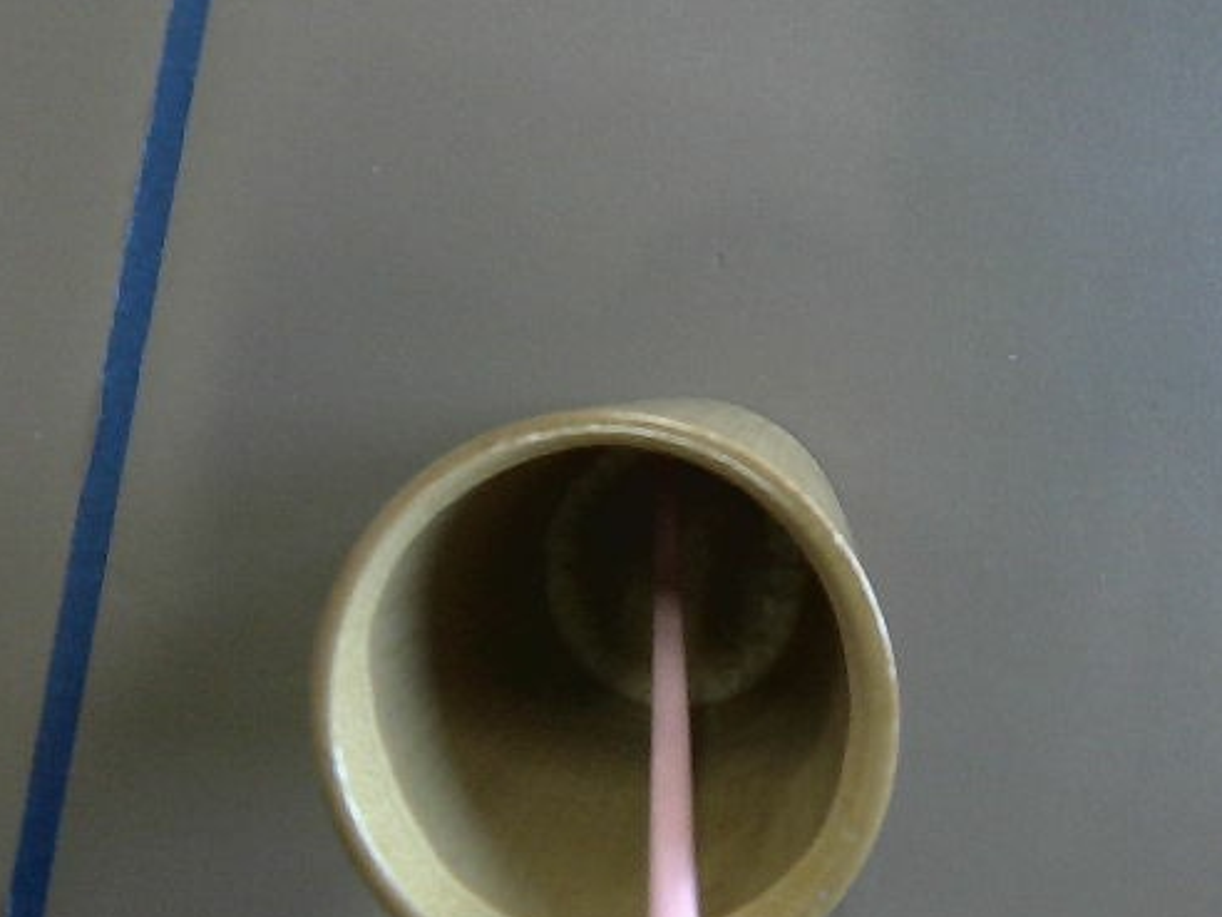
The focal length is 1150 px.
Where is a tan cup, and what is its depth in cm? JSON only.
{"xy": [478, 741], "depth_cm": 20.7}
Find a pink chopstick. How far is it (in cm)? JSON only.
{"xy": [671, 861], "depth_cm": 16.7}
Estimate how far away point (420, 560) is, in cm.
18.3
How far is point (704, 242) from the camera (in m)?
0.289
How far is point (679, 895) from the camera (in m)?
0.162
